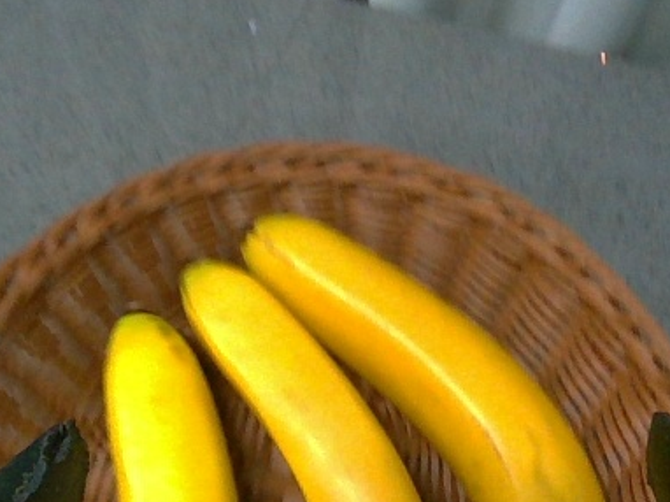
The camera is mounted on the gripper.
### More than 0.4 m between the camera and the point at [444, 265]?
no

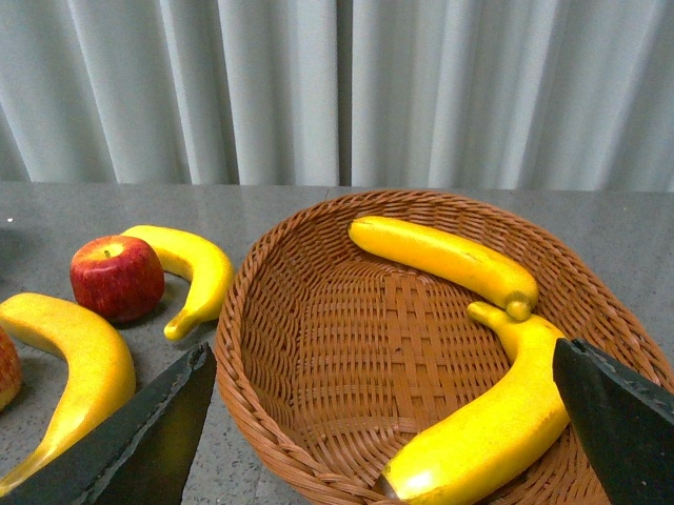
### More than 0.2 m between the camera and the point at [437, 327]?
yes

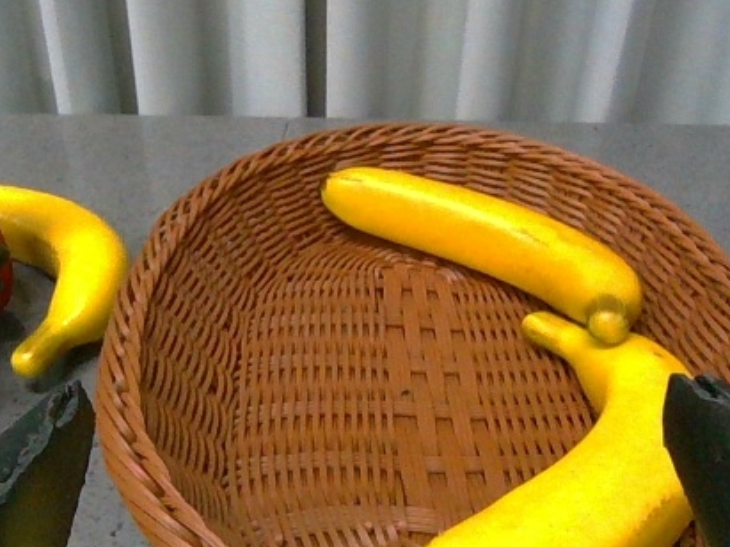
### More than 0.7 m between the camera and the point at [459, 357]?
no

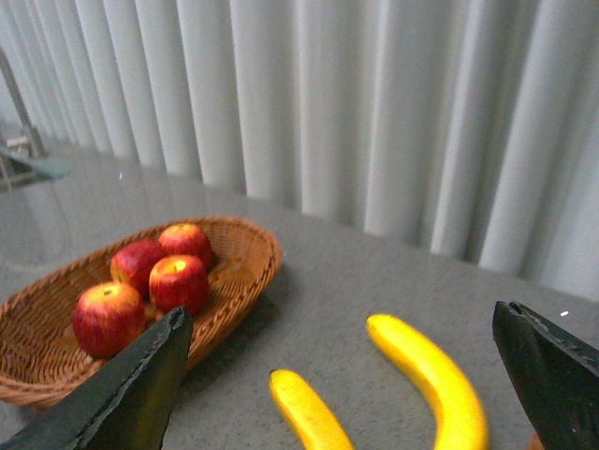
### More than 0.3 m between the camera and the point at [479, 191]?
yes

